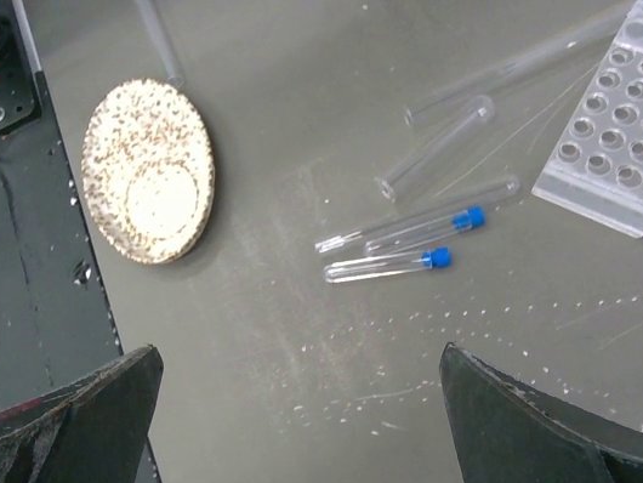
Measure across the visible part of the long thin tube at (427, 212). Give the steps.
Real size ~ 14.9 cm
Edge pixels: (317, 249), (520, 182)
Size in pixels = sqrt((520 - 317)**2 + (249 - 182)**2) = 214 px
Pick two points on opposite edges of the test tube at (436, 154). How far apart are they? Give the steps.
Real size ~ 10.3 cm
Edge pixels: (386, 197), (493, 106)
Size in pixels = sqrt((493 - 386)**2 + (197 - 106)**2) = 140 px
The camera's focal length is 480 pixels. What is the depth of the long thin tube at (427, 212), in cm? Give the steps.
Distance = focal length * real size / size in pixels = 480 * 14.9 / 214 = 33.4 cm
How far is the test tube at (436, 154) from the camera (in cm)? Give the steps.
Distance = focal length * real size / size in pixels = 480 * 10.3 / 140 = 35.3 cm
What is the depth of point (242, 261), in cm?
36.3
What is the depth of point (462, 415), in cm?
13.0
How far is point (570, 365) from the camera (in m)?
0.303
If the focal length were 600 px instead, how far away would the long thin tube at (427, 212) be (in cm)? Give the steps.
Distance = focal length * real size / size in pixels = 600 * 14.9 / 214 = 41.8 cm
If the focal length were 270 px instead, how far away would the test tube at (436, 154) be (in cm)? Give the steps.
Distance = focal length * real size / size in pixels = 270 * 10.3 / 140 = 19.9 cm
